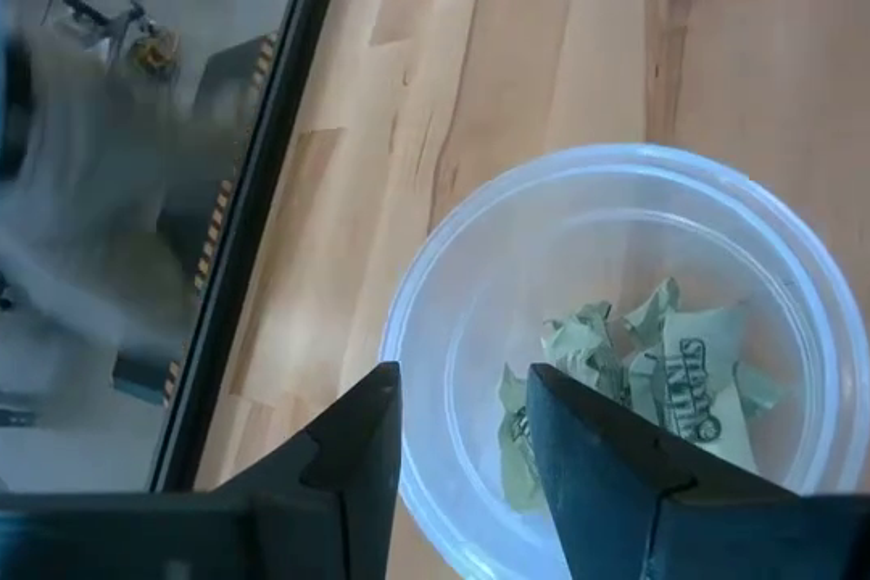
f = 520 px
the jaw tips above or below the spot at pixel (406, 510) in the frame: above
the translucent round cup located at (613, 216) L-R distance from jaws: 4.2cm to the right
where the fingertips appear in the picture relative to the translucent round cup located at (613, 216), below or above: below
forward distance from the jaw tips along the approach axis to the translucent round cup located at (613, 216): 4.4cm
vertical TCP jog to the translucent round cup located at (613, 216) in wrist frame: 2.7cm up
